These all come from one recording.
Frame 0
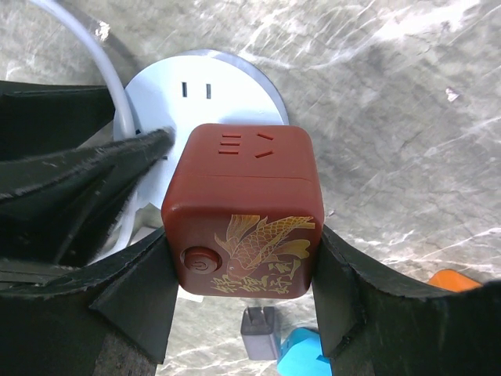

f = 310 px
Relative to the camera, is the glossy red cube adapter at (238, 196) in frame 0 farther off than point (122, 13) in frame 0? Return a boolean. false
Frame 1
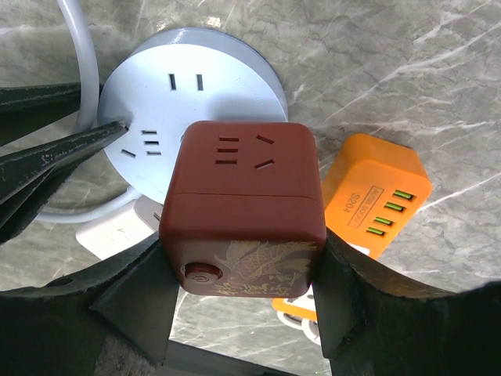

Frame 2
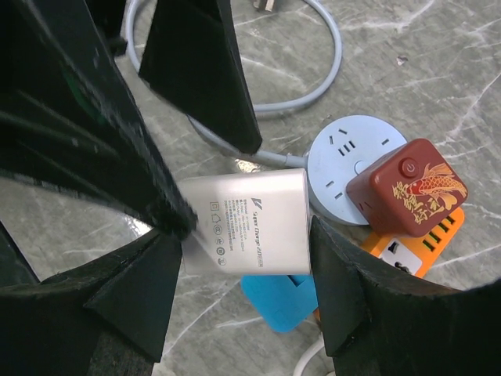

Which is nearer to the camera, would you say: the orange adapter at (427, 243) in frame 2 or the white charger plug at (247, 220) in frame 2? the white charger plug
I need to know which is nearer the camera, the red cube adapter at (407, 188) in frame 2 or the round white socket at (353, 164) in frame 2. the red cube adapter
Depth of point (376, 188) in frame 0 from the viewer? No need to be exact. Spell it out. twenty centimetres
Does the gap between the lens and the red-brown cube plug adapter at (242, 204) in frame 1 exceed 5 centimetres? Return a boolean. true
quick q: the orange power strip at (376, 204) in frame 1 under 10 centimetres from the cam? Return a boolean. false
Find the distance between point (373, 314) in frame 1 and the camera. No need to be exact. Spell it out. six centimetres
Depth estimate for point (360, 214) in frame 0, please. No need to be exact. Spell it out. twenty-one centimetres
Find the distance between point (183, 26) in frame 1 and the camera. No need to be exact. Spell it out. fifteen centimetres
